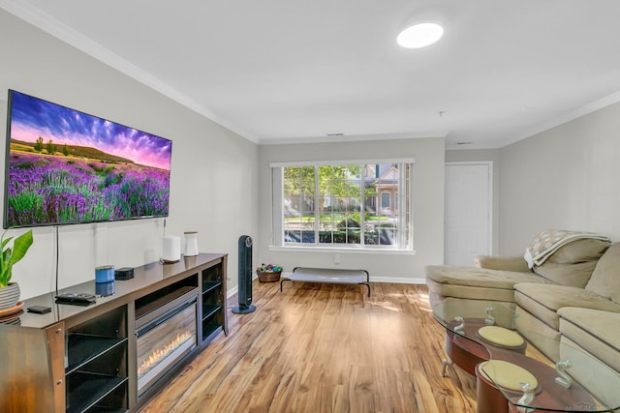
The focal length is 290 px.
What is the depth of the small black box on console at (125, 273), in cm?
197.1
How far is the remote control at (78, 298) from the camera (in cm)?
152.7
